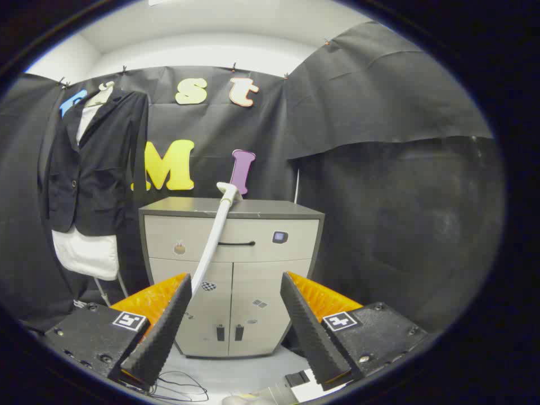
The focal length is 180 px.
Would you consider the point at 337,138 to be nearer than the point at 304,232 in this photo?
No

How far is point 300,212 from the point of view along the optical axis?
51.1cm

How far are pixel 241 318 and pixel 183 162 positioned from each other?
0.876 metres

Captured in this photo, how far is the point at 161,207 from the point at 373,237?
68.9 cm

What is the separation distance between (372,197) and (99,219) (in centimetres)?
89.8

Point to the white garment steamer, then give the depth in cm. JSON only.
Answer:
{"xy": [216, 233], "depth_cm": 38.9}

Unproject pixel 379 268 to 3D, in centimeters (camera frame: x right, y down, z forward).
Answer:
(41.0, 26.2, 52.3)

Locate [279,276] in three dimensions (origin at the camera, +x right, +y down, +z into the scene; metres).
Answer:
(0.035, 0.254, 0.505)

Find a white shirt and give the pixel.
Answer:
(88, 115)

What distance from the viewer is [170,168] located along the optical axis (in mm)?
838

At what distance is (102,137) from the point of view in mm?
351

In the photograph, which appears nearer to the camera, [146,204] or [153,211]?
[153,211]

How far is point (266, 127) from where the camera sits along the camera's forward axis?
99.0 centimetres

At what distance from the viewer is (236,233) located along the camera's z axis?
449 mm

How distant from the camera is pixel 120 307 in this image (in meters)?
0.059

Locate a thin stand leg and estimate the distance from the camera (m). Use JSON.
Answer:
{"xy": [103, 292], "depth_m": 0.445}

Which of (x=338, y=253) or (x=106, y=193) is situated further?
(x=338, y=253)

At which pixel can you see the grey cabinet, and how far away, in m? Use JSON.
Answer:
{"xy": [234, 247], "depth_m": 0.452}

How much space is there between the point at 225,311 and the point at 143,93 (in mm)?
932

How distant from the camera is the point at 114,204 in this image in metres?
0.385

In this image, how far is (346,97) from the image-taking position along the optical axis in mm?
527
